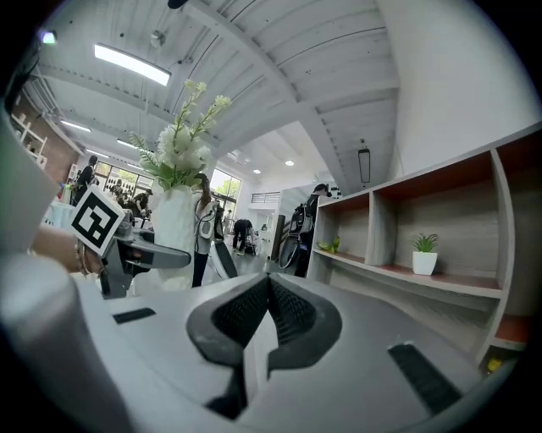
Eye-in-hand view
<question>how far away is pixel (246,286) from the camera in this shot
[meters] Just the number.</question>
<answer>0.079</answer>
<question>State how much farther from the camera pixel (166,204) is than pixel (257,287). [meters] Just the number.</question>
<answer>0.094</answer>
<question>What's the range from the camera to pixel (324,290) in meters? Just the number.</question>
<answer>0.072</answer>
<question>Tell me how far into the scene pixel (296,295) sits, measured from the camera. [meters] Just the number.</question>
<answer>0.072</answer>
<question>What's the distance to pixel (177,194) from the camera position in meters? Just the number.</question>
<answer>0.189</answer>
